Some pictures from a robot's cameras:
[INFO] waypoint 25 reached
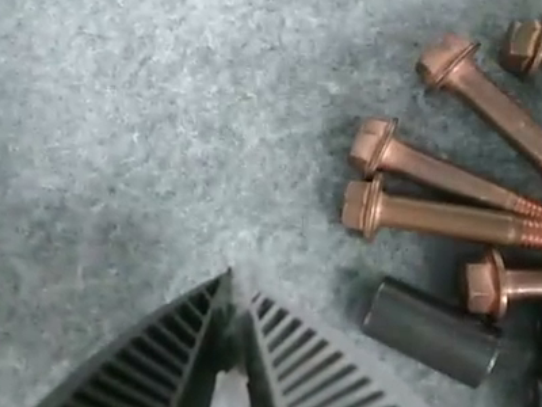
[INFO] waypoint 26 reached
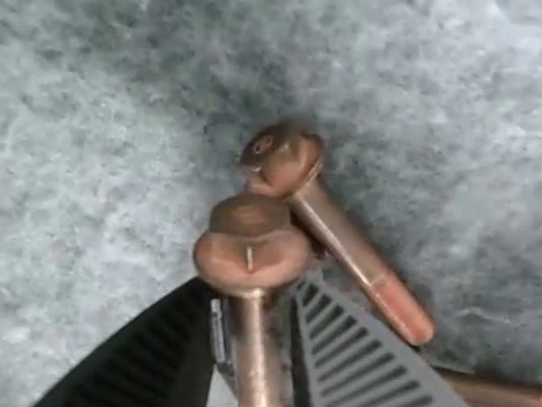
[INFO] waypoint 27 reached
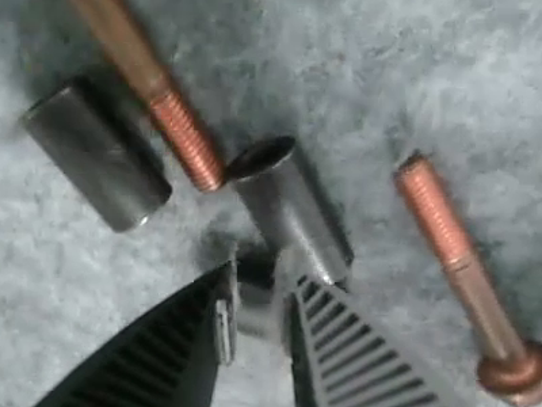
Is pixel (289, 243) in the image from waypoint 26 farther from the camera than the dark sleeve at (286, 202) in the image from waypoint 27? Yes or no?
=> no
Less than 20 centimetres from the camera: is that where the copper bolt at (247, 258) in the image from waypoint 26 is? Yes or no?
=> yes
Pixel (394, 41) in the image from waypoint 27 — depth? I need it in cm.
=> 13.9 centimetres
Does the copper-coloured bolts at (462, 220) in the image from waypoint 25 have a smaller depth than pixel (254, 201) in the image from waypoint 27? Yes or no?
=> no
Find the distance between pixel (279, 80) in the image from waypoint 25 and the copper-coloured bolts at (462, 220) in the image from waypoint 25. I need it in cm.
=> 7.4 centimetres
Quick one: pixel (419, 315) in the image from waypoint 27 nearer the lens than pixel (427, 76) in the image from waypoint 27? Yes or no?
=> no
